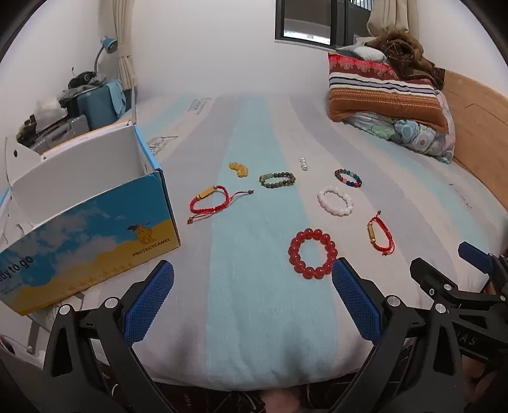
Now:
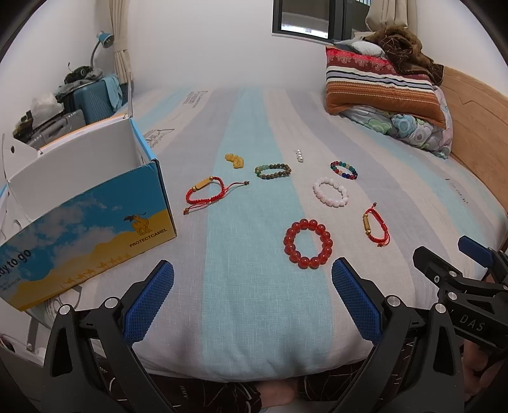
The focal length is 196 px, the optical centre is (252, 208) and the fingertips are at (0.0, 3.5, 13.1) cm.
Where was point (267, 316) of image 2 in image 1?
[272, 328]
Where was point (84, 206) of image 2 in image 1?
[87, 214]
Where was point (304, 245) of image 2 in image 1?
[309, 255]
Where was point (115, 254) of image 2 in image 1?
[117, 263]
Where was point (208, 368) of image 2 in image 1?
[211, 378]
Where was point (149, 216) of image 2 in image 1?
[152, 226]
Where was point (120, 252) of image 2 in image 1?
[123, 261]
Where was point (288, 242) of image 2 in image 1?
[292, 252]
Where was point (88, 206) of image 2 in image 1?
[91, 215]
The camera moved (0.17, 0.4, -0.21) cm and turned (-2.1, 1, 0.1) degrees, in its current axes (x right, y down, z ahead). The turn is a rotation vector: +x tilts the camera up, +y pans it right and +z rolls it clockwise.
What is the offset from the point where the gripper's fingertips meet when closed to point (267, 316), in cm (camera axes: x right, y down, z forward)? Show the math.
Match in image 1: (272, 328)
Lens distortion: too large to triangulate
Estimated depth ≈ 18.1 cm
Right of the camera ≈ 1.6 cm
Down from the camera ≈ 11.3 cm
Offset = (right, down, depth) - fingertips = (1.6, 11.3, 18.1) - (0.0, 3.5, 13.1) = (1.6, 7.8, 5.0) cm
Is that point where the fingertips would close? no
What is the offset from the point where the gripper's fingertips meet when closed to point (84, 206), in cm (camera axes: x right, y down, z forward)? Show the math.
Match in image 1: (87, 214)
Lens distortion: too large to triangulate
Estimated depth ≈ 13.8 cm
Right of the camera ≈ -16.3 cm
Down from the camera ≈ -0.2 cm
Offset = (right, down, depth) - fingertips = (-16.3, -0.2, 13.8) - (0.0, 3.5, 13.1) = (-16.3, -3.7, 0.7) cm
Is that point where the fingertips would close? no
